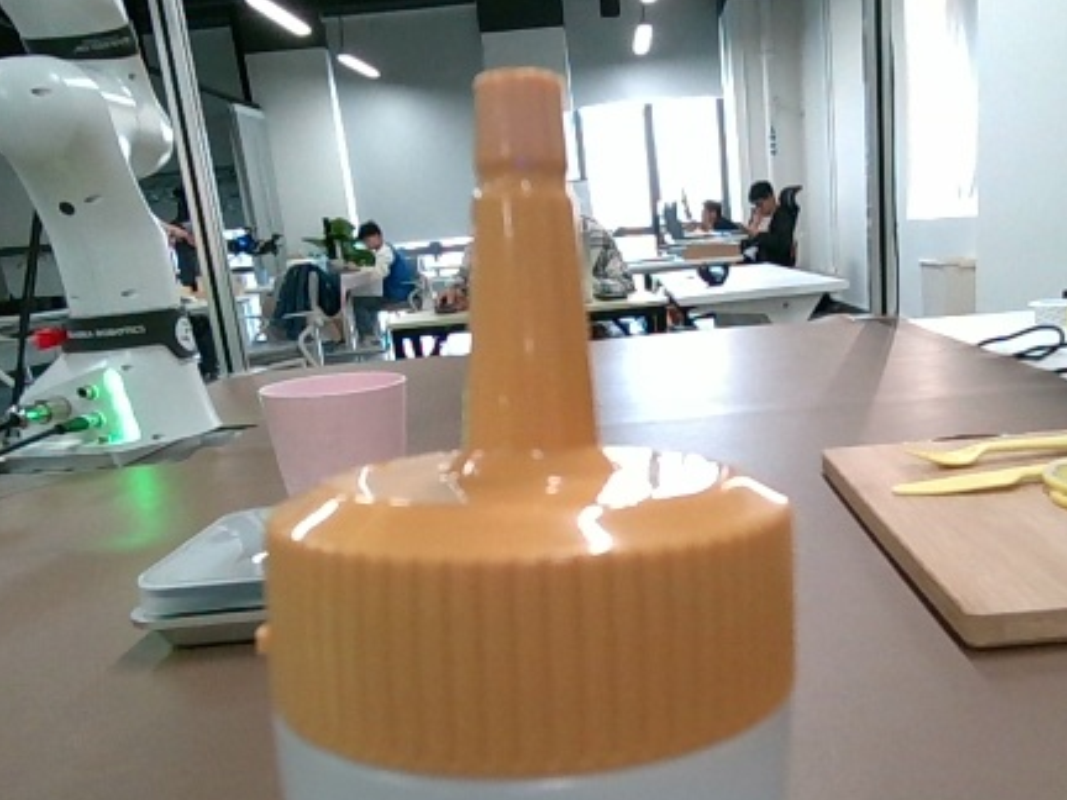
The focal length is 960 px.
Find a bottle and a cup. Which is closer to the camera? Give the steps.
Bottle: at (527, 640), depth ≈ 7.1 cm
Cup: at (334, 433), depth ≈ 48.4 cm
Comparison: 7.1 < 48.4
Closer: bottle
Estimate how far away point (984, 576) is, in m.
0.449
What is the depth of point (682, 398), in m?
1.070
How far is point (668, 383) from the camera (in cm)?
117.5
